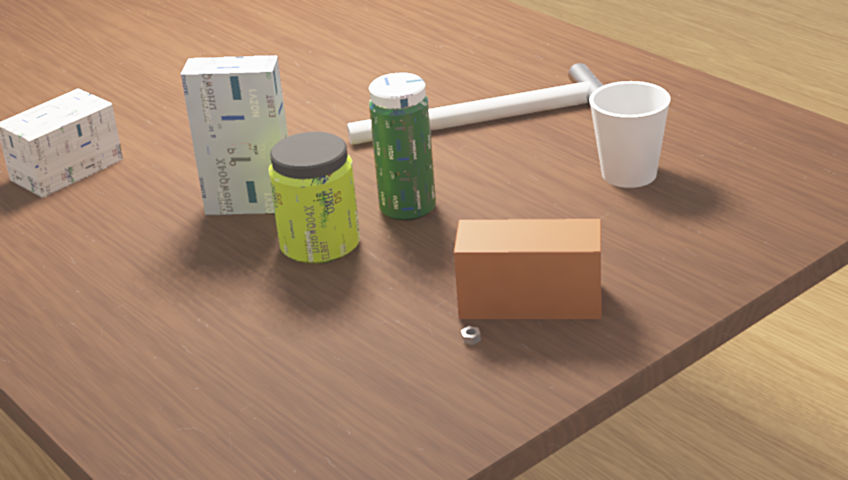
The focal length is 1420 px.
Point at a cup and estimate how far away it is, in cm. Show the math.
Pixel: (629, 134)
Edges: (630, 82), (630, 187)
Apparent span = 187 - 82 = 105 px
Actual span ≈ 11.6 cm
Distance = focal length * actual span / apparent span = 1420 * 11.6 / 105 = 156.9 cm
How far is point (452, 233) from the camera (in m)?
1.480
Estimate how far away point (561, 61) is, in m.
1.823
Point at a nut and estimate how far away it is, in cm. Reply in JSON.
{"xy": [471, 335], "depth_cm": 130.8}
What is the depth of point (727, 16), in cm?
349.9
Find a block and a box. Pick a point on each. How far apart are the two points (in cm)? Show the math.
Block: at (528, 269), depth ≈ 130.8 cm
Box: at (234, 130), depth ≈ 149.1 cm
Difference in the image plane ≈ 32.8 cm
Depth difference = 149.1 - 130.8 = 18.3 cm
Total distance = sqrt(difference in the image plane^2 + depth difference^2) = sqrt(32.8^2 + 18.3^2) = 37.6 cm
